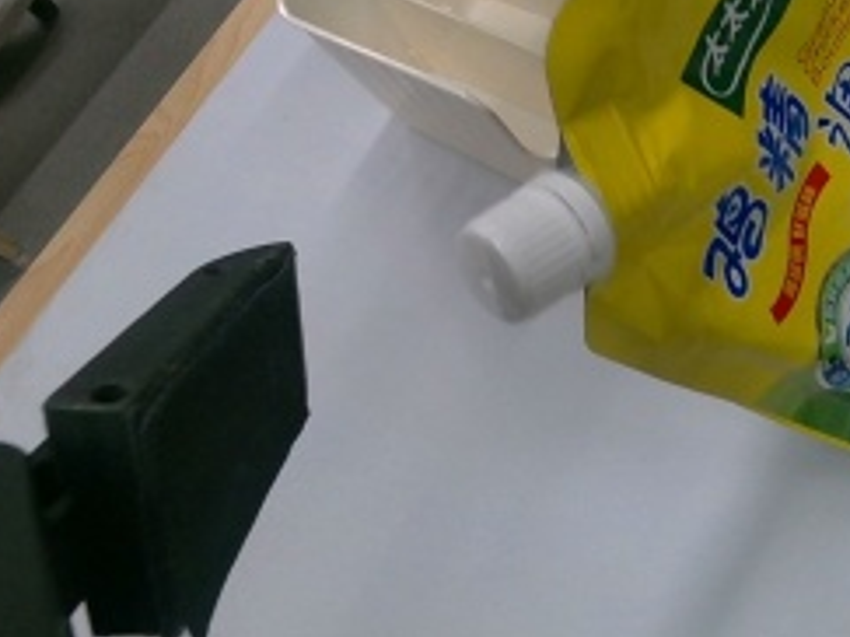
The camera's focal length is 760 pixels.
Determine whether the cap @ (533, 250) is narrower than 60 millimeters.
yes
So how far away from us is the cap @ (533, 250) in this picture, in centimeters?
12.1 centimeters
